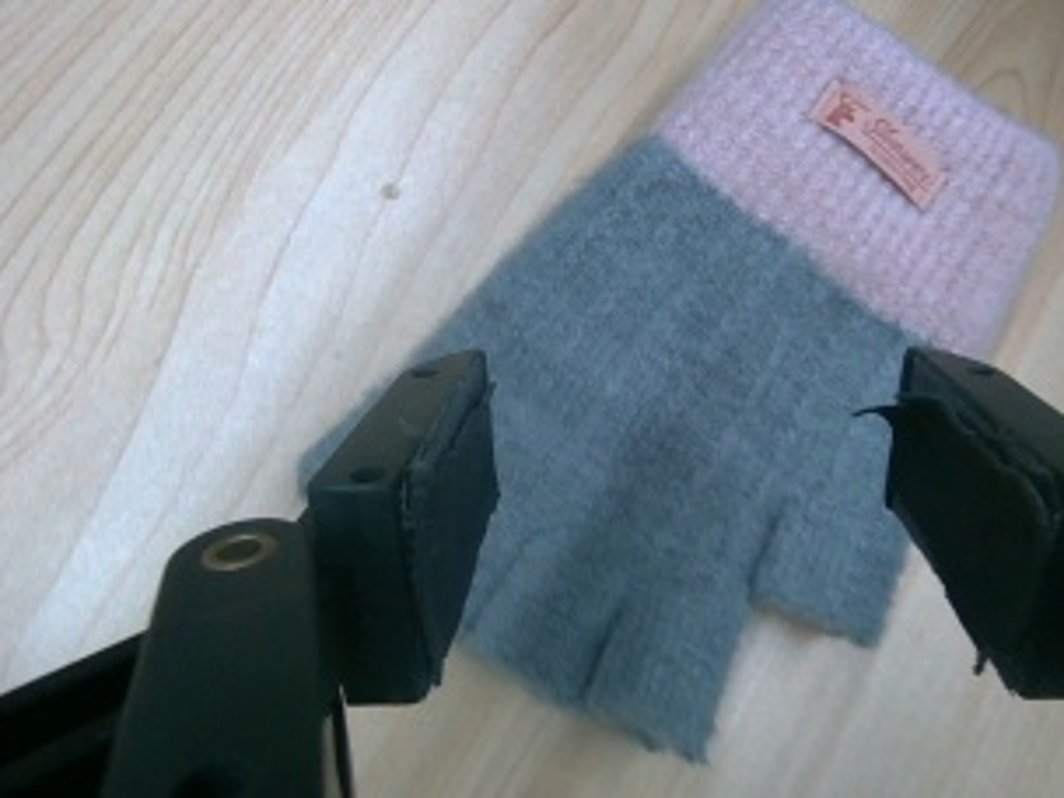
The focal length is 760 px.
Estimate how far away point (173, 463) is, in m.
0.16
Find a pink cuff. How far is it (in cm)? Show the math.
Position in the image: (929, 264)
Opposite edges: (713, 61), (1024, 269)
Apparent span = √((1024 - 713)² + (269 - 61)²) = 374 px
True span ≈ 9.9 cm
Depth = focal length × true span / apparent span = 760 × 9.9 / 374 = 20.1 cm
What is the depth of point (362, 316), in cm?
17.0
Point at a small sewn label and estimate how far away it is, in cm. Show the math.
Position in the image: (848, 113)
Opposite edges: (824, 91), (939, 189)
Apparent span = √((939 - 824)² + (189 - 91)²) = 151 px
True span ≈ 4.0 cm
Depth = focal length × true span / apparent span = 760 × 4.0 / 151 = 20.1 cm
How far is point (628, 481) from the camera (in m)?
0.16
